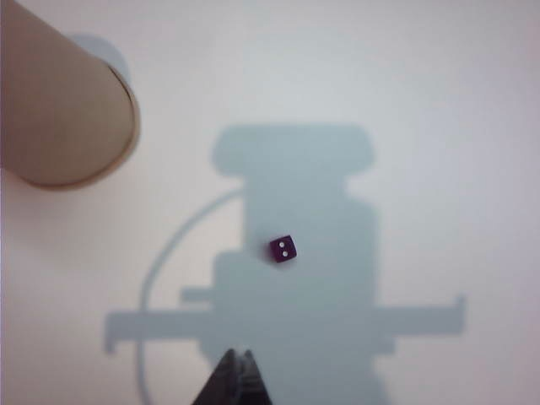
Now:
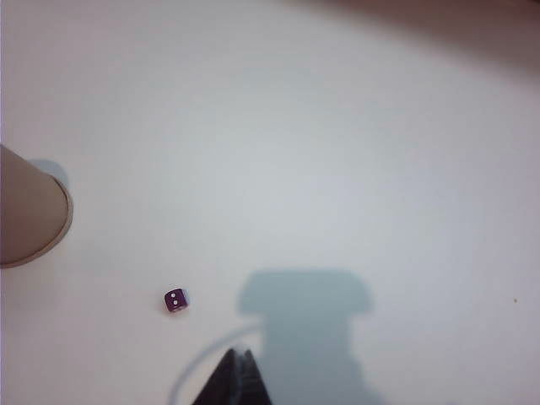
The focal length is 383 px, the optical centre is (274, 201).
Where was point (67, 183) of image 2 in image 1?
[129, 78]
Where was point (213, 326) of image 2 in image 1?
[327, 280]
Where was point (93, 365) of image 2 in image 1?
[184, 316]
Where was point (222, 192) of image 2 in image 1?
[339, 103]
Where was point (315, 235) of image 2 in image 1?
[462, 173]
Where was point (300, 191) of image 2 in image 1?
[447, 108]
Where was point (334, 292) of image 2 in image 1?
[480, 250]
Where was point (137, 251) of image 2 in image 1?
[228, 178]
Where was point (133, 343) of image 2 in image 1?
[231, 294]
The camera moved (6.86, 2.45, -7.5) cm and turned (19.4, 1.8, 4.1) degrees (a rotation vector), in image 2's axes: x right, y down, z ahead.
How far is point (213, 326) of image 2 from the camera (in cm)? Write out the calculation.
In image 1: (327, 280)
Lens distortion: small
Without the rotation = (327, 280) rotated by (-19.4, -1.8, -4.1) degrees = (333, 426)
Shift in x = 333 - 213 = 120 px
Pixels from centre = 333 - 274 = 59 px
Depth = (focal length * move right - pixels from centre * move ahead) / shift = (383 * 6.86 - 59 * (-7.5)) / 120 = (2627.38 - (-442.5)) / 120 = 3069.88 / 120 = 25.6 cm
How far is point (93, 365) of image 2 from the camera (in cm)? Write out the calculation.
In image 1: (184, 316)
Lens distortion: small
Without the rotation = (184, 316) rotated by (-19.4, -1.8, -4.1) degrees = (168, 491)
Shift in y = 491 - 365 = 126 px
Pixels from centre = 491 - 201 = 290 px
Depth = (focal length * move down - pixels from centre * move ahead) / shift = (383 * 2.45 - 290 * (-7.5)) / 126 = (938.35 - (-2175)) / 126 = 3113.35 / 126 = 24.7 cm
